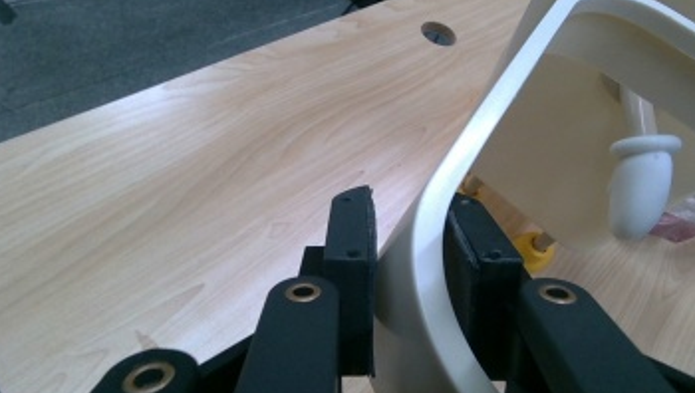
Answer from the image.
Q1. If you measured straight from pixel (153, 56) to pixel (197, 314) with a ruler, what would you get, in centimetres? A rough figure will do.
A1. 123 centimetres

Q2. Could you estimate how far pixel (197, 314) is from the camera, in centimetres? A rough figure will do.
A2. 31 centimetres

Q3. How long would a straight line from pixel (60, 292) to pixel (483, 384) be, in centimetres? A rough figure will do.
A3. 32 centimetres

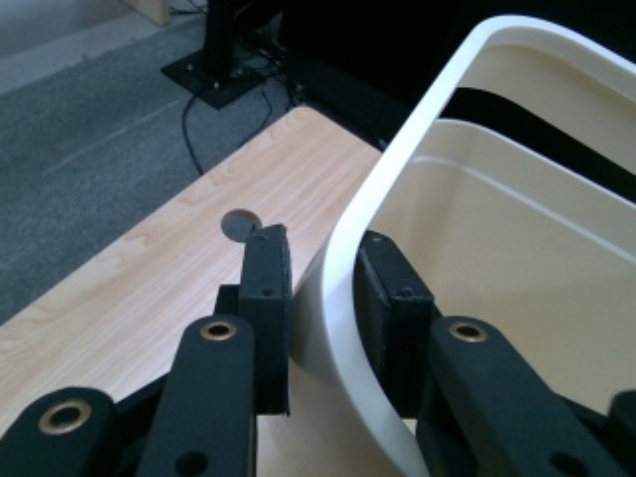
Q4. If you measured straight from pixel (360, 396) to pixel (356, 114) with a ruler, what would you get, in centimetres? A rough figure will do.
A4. 153 centimetres

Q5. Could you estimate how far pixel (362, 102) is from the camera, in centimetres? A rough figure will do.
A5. 152 centimetres

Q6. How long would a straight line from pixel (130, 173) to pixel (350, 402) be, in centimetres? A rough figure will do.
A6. 137 centimetres

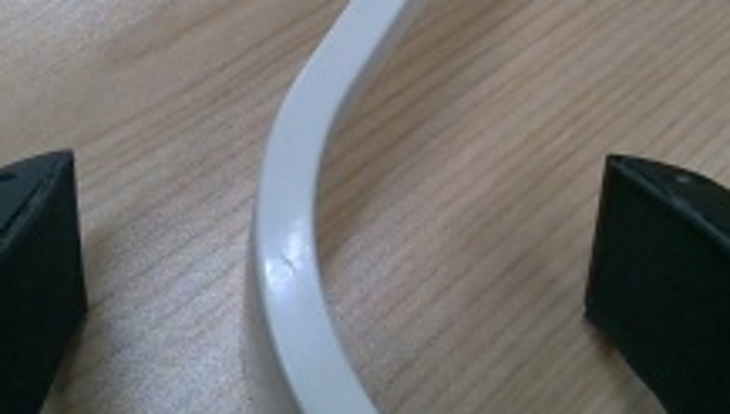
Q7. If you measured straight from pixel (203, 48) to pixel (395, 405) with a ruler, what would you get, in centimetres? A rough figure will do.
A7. 7 centimetres

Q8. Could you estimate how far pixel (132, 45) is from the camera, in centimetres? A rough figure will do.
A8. 12 centimetres

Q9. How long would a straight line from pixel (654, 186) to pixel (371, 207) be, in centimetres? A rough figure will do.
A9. 4 centimetres

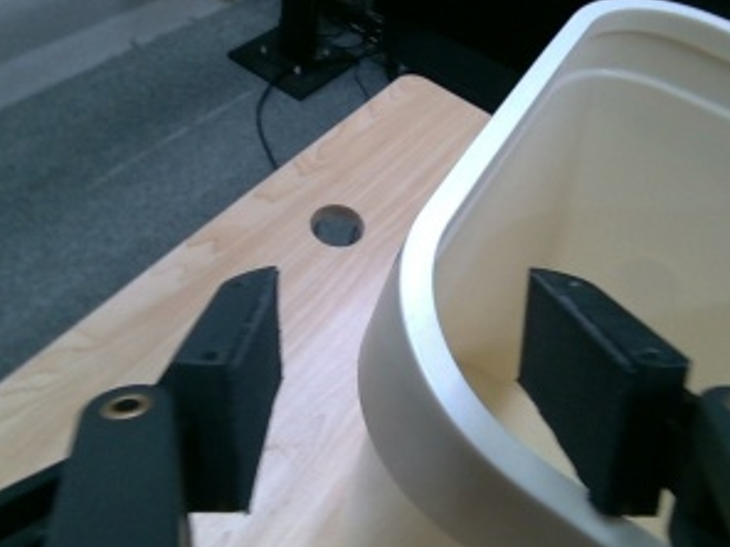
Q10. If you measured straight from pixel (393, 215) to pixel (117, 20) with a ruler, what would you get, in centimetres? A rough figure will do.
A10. 159 centimetres

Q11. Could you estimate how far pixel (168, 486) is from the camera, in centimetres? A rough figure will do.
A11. 6 centimetres

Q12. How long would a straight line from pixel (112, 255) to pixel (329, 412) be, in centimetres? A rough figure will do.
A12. 97 centimetres

